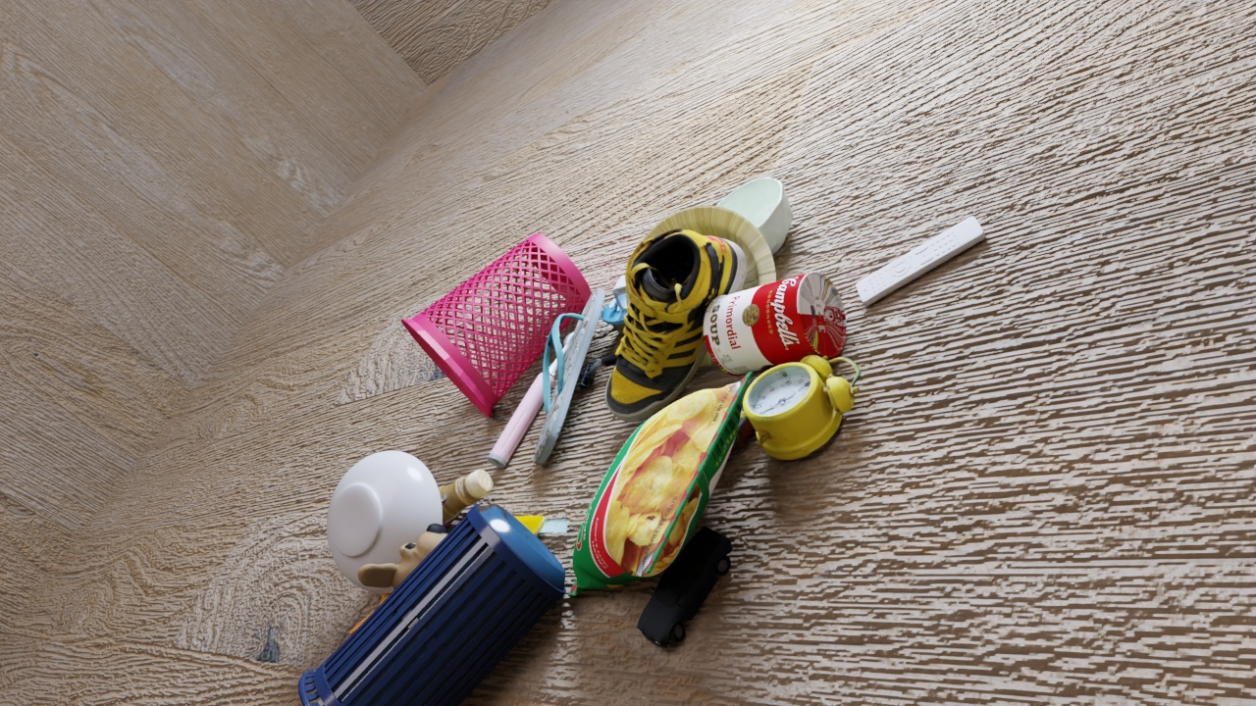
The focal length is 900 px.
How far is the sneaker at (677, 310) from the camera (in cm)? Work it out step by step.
Edges: (717, 236), (615, 416)
Actual size across the line of sight ~ 22.4 cm
Size in pixels = sqrt((717 - 615)**2 + (416 - 236)**2) = 207 px
Depth = focal length * actual size / size in pixels = 900 * 22.4 / 207 = 97.4 cm
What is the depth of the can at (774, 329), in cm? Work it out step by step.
Edges: (703, 338), (844, 312)
Actual size across the line of sight ~ 14.6 cm
Size in pixels = sqrt((844 - 703)**2 + (338 - 312)**2) = 143 px
Depth = focal length * actual size / size in pixels = 900 * 14.6 / 143 = 91.9 cm
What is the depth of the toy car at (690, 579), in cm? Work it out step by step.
Edges: (720, 533), (650, 641)
Actual size across the line of sight ~ 11.3 cm
Size in pixels = sqrt((720 - 650)**2 + (641 - 533)**2) = 129 px
Depth = focal length * actual size / size in pixels = 900 * 11.3 / 129 = 78.8 cm
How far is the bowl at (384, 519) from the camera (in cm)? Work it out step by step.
Edges: (331, 557), (429, 469)
Actual size across the line of sight ~ 16.2 cm
Size in pixels = sqrt((429 - 331)**2 + (557 - 469)**2) = 132 px
Depth = focal length * actual size / size in pixels = 900 * 16.2 / 132 = 110.5 cm
